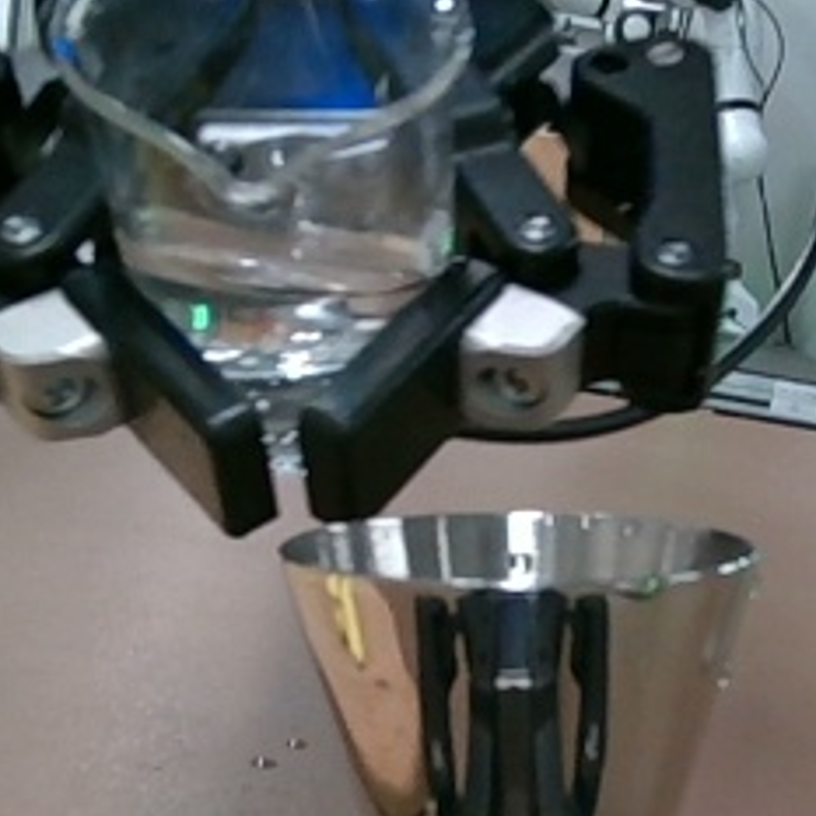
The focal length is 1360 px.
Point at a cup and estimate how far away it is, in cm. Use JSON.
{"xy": [260, 68], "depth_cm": 18.6}
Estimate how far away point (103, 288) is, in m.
0.198
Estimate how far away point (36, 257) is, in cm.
19.8
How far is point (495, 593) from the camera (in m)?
0.113
